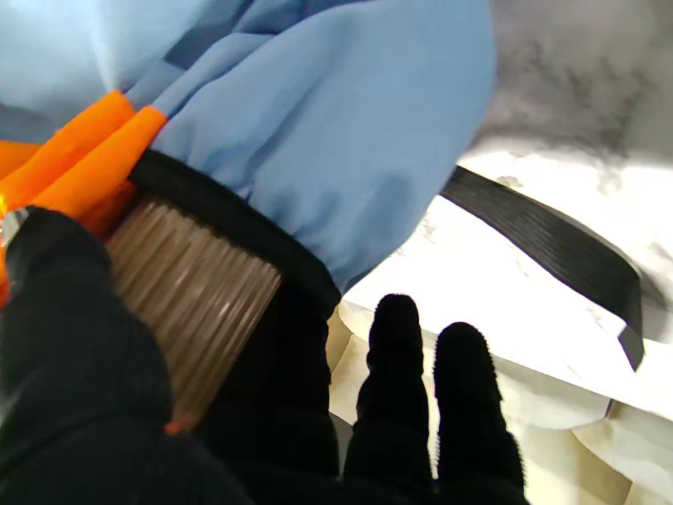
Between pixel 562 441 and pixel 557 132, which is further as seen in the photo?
pixel 562 441

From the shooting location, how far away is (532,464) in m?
0.549

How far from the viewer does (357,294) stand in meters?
0.498

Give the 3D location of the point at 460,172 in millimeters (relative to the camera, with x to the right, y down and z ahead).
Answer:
(64, -42, 211)

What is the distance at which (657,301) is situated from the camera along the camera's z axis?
22.4 cm

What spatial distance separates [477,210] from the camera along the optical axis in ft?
0.727

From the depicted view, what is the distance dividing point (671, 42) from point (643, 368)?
255 mm

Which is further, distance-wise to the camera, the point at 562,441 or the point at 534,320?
the point at 562,441

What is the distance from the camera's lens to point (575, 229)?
204mm

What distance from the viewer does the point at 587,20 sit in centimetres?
12.7

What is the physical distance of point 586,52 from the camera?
135 millimetres

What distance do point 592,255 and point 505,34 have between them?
118mm

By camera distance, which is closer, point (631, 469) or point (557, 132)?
point (557, 132)

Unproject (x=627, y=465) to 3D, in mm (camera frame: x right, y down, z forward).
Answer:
(364, 269, 512)

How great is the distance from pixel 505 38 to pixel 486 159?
6.1 centimetres

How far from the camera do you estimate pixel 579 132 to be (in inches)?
6.32

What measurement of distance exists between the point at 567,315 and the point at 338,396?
0.486 meters

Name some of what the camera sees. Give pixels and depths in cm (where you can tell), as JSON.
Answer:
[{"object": "black strap", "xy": [552, 241], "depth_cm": 20.8}, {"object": "side pocket", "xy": [242, 217]}, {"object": "cup", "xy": [191, 299]}]
